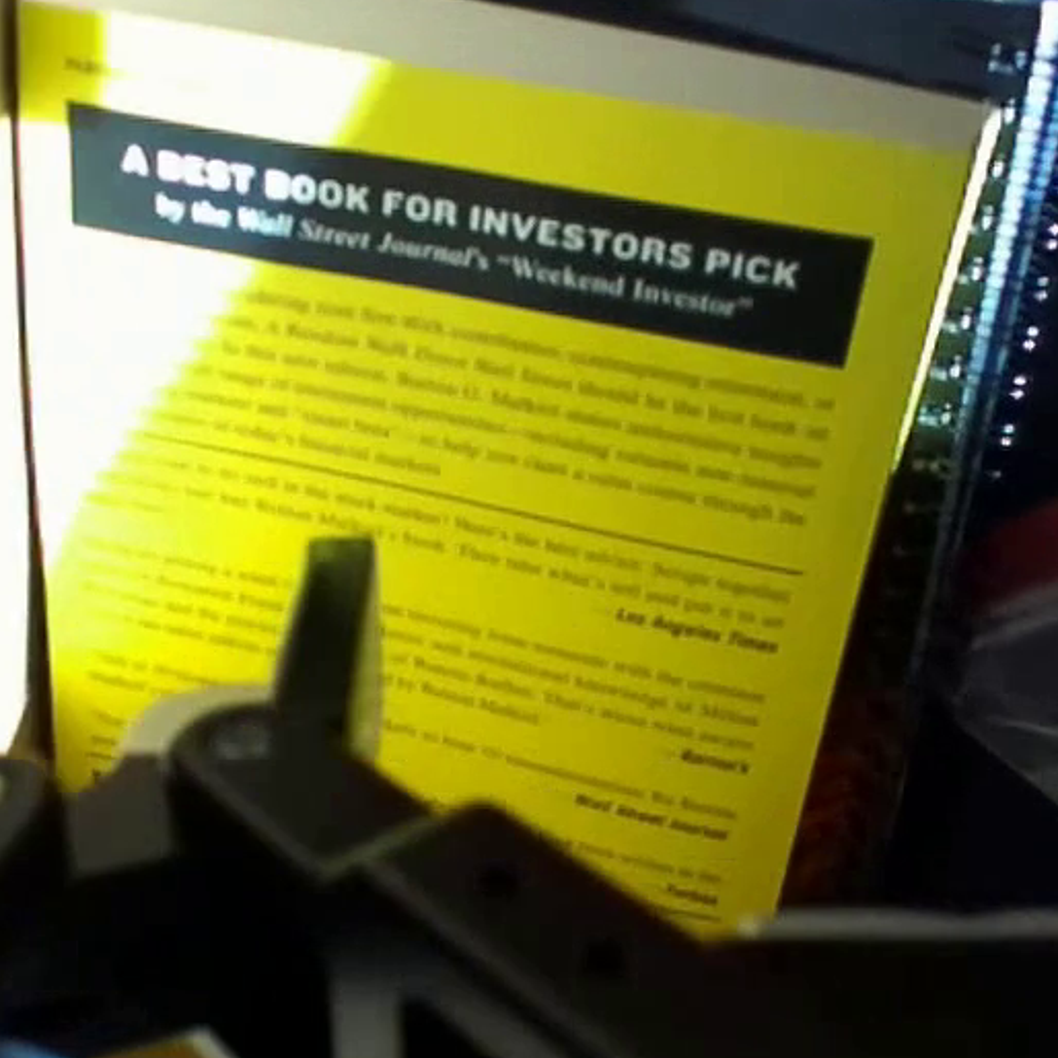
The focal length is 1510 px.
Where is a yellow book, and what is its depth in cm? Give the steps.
Position in the image: (482, 264)
Opposite edges: (27, 344), (875, 522)
Apparent span = sqrt((875 - 27)^2 + (522 - 344)^2) = 866 px
Actual span ≈ 13.9 cm
Distance from the camera = focal length * actual span / apparent span = 1510 * 13.9 / 866 = 24.2 cm
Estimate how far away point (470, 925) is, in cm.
8.7
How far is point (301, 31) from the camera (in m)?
0.221
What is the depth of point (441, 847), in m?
0.095
